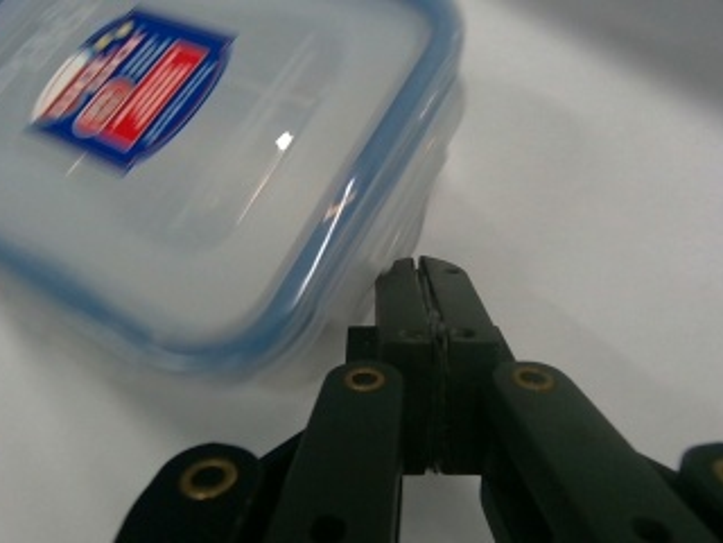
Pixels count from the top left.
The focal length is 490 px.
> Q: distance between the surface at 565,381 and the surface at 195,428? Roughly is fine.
9 cm.
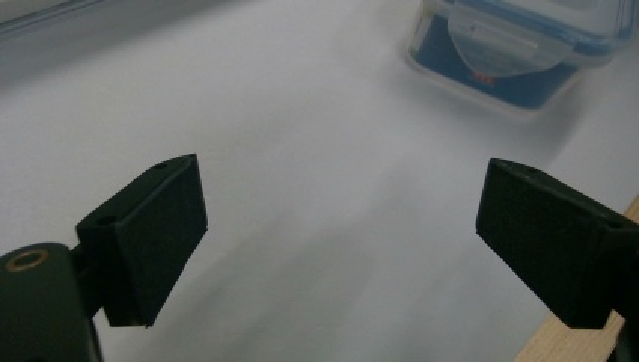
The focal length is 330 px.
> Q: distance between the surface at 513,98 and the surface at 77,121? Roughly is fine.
22 cm.
